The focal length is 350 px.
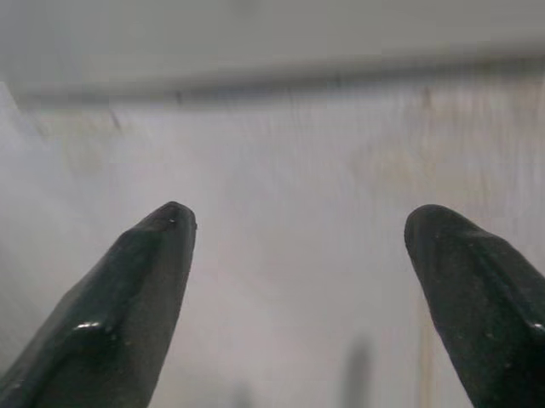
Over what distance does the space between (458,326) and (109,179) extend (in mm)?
223

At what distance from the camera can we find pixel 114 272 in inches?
2.47

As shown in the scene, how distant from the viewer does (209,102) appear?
165 mm

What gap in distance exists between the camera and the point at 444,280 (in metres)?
0.078

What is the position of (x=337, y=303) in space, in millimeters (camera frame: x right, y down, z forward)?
(36, 58, 192)

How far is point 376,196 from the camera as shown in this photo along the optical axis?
15.2 centimetres

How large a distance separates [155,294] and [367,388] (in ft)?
0.649

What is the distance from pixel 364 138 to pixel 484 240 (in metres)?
0.078

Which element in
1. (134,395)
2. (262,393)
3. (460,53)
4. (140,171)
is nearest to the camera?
(134,395)

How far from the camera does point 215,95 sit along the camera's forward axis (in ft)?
0.531

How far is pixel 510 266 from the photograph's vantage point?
64 mm

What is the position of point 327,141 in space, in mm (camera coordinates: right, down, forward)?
(24, -25, 149)

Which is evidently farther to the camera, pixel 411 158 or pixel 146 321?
pixel 411 158

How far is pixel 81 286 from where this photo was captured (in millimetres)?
61

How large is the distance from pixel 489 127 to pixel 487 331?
0.275 feet

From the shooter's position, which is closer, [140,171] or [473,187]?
[473,187]

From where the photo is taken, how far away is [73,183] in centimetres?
25.5

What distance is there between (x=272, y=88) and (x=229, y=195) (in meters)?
0.066

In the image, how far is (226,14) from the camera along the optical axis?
0.138m

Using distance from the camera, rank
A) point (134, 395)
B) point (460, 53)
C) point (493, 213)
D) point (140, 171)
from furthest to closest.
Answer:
point (140, 171) → point (493, 213) → point (460, 53) → point (134, 395)

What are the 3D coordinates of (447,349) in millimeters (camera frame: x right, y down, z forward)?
(40, 34, 79)

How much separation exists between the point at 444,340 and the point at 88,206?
25.9cm

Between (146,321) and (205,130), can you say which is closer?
(146,321)
